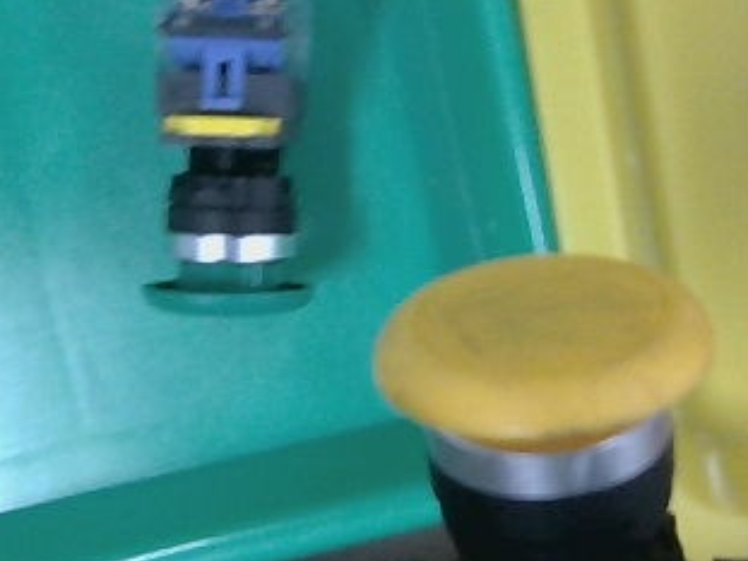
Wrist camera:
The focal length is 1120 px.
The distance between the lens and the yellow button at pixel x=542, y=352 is five inches.
